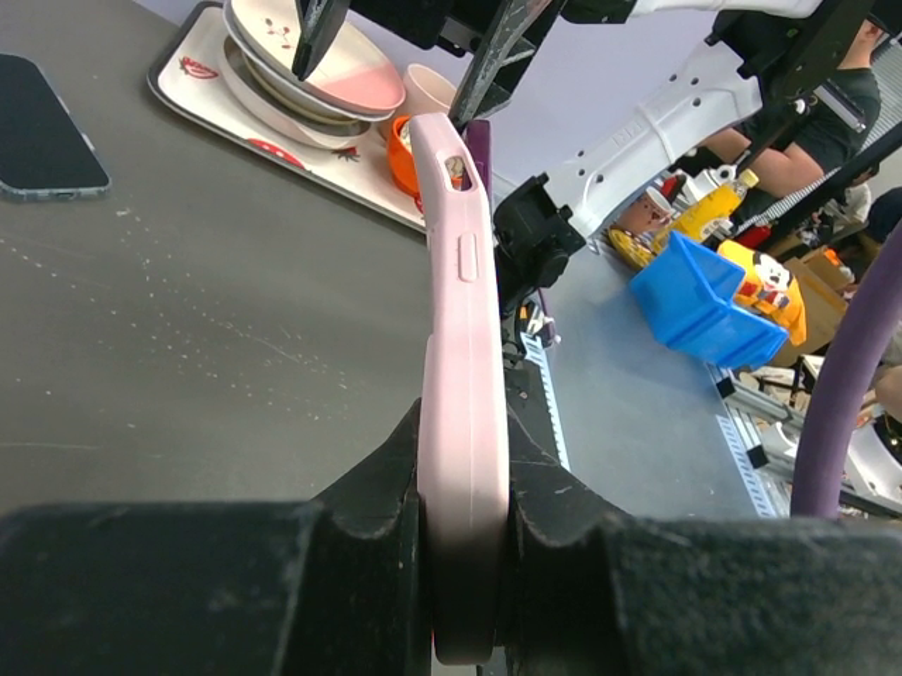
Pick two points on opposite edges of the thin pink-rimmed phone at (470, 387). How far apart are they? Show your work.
Physical size ≈ 1.3 cm
Opposite edges: (422, 389), (503, 387)
Size in the image = sqrt((503 - 422)^2 + (389 - 387)^2) = 81 px
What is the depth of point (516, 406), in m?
0.558
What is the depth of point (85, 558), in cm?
3.3
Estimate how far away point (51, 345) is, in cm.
33.6
